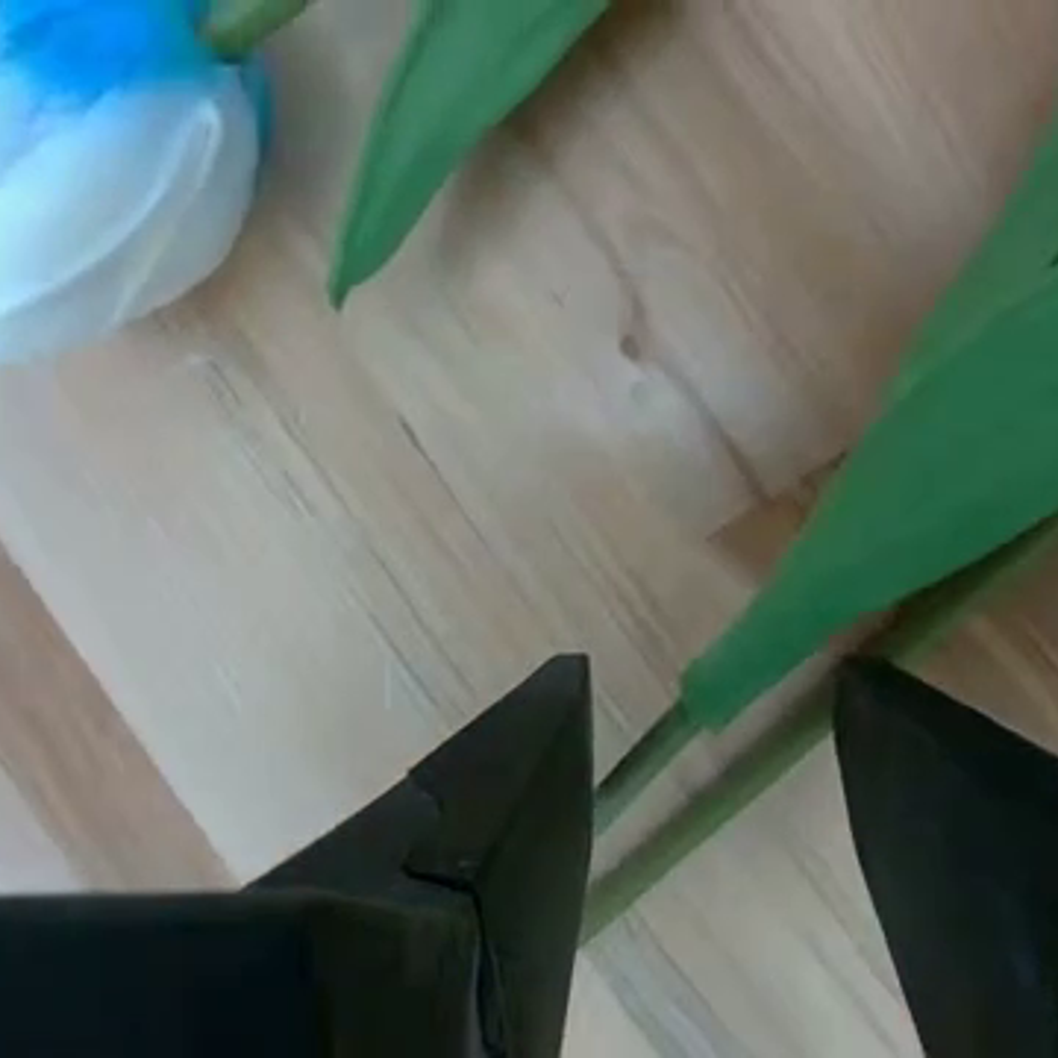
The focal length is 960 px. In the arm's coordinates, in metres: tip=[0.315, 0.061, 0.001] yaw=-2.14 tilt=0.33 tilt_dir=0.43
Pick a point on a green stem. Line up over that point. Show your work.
Green stem: pixel (709, 812)
Spot straight below the gripper: (715, 704)
Gap right in the picture ~ -0.002 m
Gap up in the picture ~ -0.018 m
Picture right, in the arm's axes = (cos(yaw), sin(yaw)) = (cos(-2.14), sin(-2.14)) = (-0.539, -0.842)
Picture up, in the arm's axes = (-sin(yaw), cos(yaw)) = (0.842, -0.539)
Move = gap right * picture right + gap up * picture up = -0.002 * (-0.539, -0.842) + (-0.018) * (0.842, -0.539) = (-0.014, 0.011) m
Goal = tip + move = (0.315, 0.061) + (-0.014, 0.011) = (0.301, 0.072) m
Length of the move = sqrt((-0.014)**2 + 0.011**2) = 0.018 m
Already lined up (within 0.02 m)? 0.018 < 0.02, so yes
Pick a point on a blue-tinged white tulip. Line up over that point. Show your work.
Blue-tinged white tulip: pixel (60, 163)
Spot straight below the gripper: (715, 704)
Gap right in the picture ~ -0.065 m
Gap up in the picture ~ 0.059 m
Picture right, in the arm's axes = (cos(yaw), sin(yaw)) = (cos(-2.14), sin(-2.14)) = (-0.539, -0.842)
Picture up, in the arm's axes = (-sin(yaw), cos(yaw)) = (0.842, -0.539)
Move = gap right * picture right + gap up * picture up = -0.065 * (-0.539, -0.842) + 0.059 * (0.842, -0.539) = (0.085, 0.023) m
Goal = tip + move = (0.315, 0.061) + (0.085, 0.023) = (0.400, 0.084) m
Length of the move = sqrt(0.085**2 + 0.023**2) = 0.088 m
Already lined up (within 0.02 m)? 0.088 >= 0.02, so no
